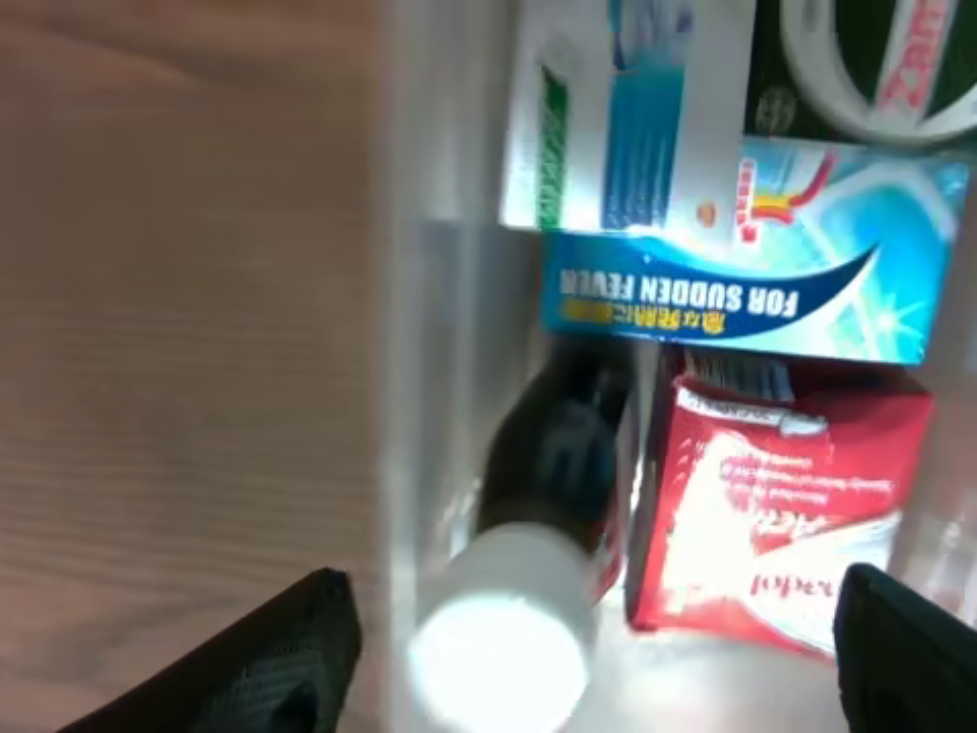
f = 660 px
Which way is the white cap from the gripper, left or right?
The answer is left.
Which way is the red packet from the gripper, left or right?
The answer is right.
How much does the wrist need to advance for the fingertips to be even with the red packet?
The red packet: 71 millimetres.
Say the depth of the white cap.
The depth is 105 millimetres.
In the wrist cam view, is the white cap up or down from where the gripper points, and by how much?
Just 17 millimetres down.
